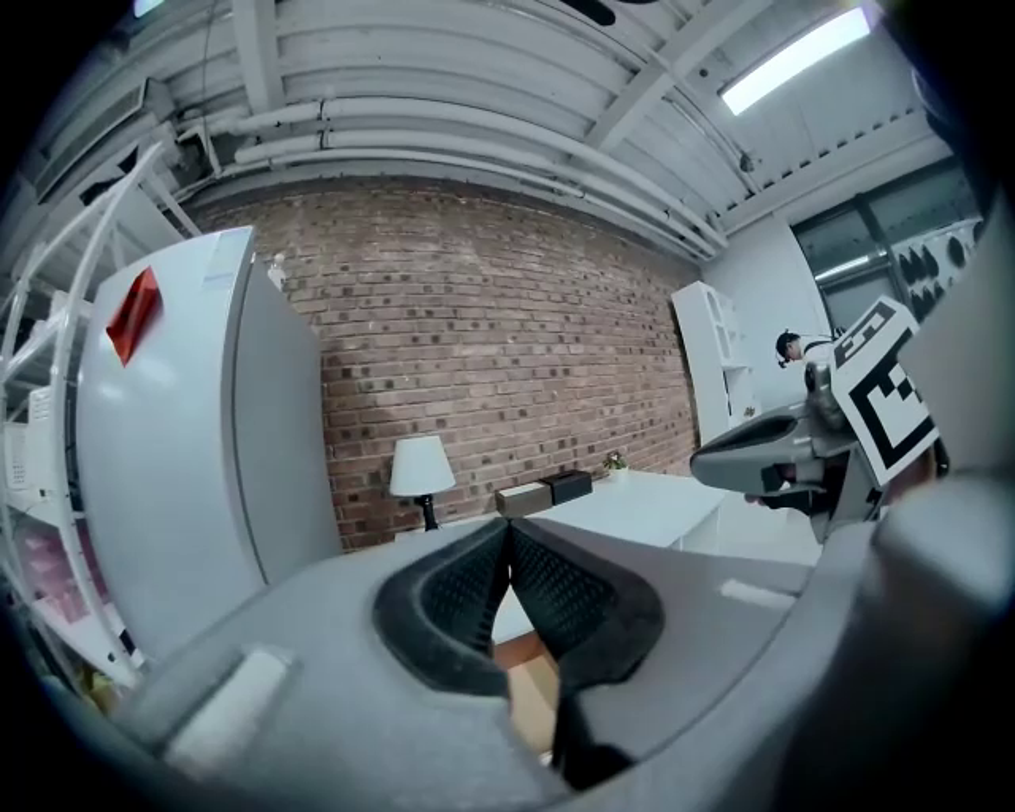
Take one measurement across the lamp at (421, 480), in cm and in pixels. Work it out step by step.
Real size ≈ 19.2 cm
Endpoints: (392, 476), (452, 486)
Size in the image = √((452 − 392)² + (486 − 476)²) = 61 px
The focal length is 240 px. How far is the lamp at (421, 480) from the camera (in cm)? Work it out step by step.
Distance = focal length × real size ÷ size in the image = 240 × 19.2 ÷ 61 = 75.5 cm
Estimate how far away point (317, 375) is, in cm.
72.6
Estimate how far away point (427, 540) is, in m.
0.084
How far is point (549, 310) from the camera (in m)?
1.241
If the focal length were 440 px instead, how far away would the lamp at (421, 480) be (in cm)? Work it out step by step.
Distance = focal length × real size ÷ size in the image = 440 × 19.2 ÷ 61 = 138.5 cm
